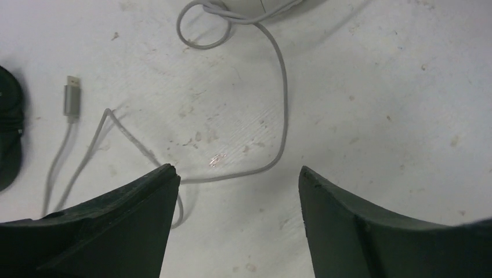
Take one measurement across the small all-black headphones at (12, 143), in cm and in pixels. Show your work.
Physical size: about 12.9 cm
Opposite edges: (12, 75), (12, 182)
Size in the image = 182 - 75 = 107 px
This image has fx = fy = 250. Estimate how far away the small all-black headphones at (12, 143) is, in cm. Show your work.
Distance from the camera = focal length * physical size / size in the image = 250 * 12.9 / 107 = 30.1 cm
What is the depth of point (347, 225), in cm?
7.6
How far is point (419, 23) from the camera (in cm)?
25.7
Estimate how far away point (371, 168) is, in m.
0.258
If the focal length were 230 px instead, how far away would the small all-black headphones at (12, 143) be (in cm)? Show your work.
Distance from the camera = focal length * physical size / size in the image = 230 * 12.9 / 107 = 27.7 cm
